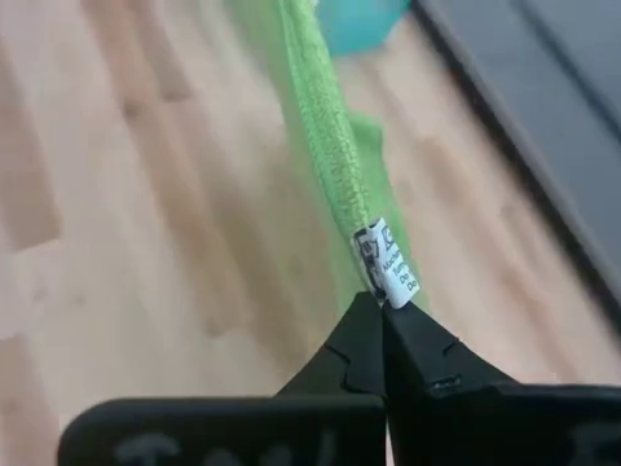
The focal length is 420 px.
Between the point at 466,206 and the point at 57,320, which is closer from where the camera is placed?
the point at 57,320

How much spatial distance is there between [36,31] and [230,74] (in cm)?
21.9

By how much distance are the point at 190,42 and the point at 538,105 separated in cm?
170.8

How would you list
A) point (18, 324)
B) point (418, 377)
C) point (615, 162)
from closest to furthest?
1. point (418, 377)
2. point (18, 324)
3. point (615, 162)

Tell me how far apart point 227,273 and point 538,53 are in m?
2.040

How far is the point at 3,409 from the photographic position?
0.350 m

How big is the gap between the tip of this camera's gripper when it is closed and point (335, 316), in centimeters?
31.6

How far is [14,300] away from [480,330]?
0.448 metres

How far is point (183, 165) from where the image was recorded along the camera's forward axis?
1.484 ft

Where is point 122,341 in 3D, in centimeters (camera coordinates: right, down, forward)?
(-16.8, 9.7, 38.1)

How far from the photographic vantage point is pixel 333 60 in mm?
538

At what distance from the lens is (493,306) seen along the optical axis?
44.8 centimetres

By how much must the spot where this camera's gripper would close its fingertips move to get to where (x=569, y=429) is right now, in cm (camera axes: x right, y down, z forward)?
(0.7, -0.2, -7.4)

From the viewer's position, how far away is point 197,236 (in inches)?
16.81

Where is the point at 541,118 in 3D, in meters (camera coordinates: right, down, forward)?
(0.980, -0.485, 1.729)

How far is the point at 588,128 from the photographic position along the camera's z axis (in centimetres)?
175.9

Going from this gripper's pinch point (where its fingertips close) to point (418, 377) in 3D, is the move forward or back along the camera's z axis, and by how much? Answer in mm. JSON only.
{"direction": "back", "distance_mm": 42}

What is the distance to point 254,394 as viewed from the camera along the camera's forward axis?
0.381 metres

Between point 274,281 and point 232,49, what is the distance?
0.296 metres

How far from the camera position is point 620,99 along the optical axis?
1860 mm

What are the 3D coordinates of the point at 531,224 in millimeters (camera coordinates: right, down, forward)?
(267, -10, 494)

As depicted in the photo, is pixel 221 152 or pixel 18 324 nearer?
pixel 18 324

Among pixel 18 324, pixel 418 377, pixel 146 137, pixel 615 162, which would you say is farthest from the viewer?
pixel 615 162

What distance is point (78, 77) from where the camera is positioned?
47.2cm

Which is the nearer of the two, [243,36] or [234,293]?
[234,293]

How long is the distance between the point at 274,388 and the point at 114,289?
17.5cm

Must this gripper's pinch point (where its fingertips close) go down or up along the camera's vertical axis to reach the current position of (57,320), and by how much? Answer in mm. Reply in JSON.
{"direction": "down", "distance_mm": 59}
